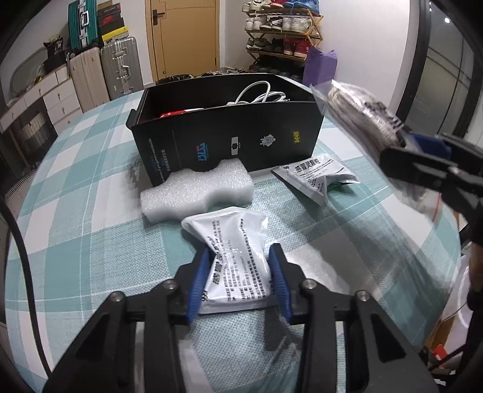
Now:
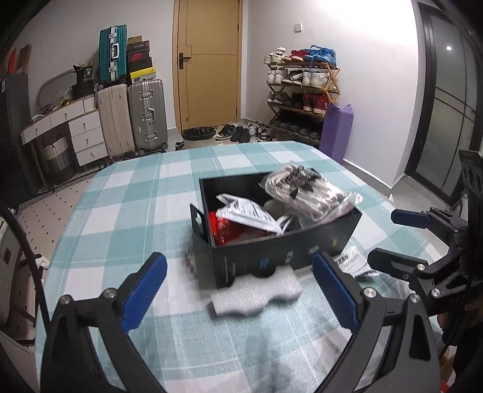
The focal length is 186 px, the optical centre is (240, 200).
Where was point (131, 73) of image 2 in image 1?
[103, 36]
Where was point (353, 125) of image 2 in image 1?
[337, 71]
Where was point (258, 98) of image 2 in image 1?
[238, 47]
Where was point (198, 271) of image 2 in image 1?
[139, 179]
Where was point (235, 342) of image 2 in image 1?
[168, 254]
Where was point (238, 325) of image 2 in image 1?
[174, 232]
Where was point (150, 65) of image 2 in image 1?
[122, 25]
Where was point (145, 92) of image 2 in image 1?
[118, 50]
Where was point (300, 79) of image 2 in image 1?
[280, 25]
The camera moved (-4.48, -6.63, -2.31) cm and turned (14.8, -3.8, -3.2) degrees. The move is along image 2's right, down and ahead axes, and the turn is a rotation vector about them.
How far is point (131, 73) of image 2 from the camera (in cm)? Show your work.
Same point in image 1: (103, 36)
Lens distortion: too large to triangulate
Depth by eye: about 122.8 cm
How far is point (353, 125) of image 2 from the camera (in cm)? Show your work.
Same point in image 1: (337, 71)
Lens distortion: too large to triangulate
Depth by eye: about 123.1 cm
